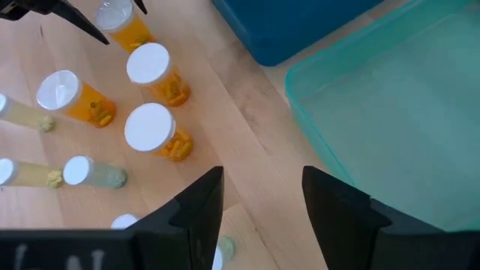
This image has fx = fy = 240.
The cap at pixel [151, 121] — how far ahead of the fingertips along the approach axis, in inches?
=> Close to 4.0 inches.
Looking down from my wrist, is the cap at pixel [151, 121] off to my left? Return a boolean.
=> True
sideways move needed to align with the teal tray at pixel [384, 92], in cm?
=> Around 13.7 centimetres to the right.
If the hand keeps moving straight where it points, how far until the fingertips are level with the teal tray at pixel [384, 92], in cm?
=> It's 15.0 centimetres.
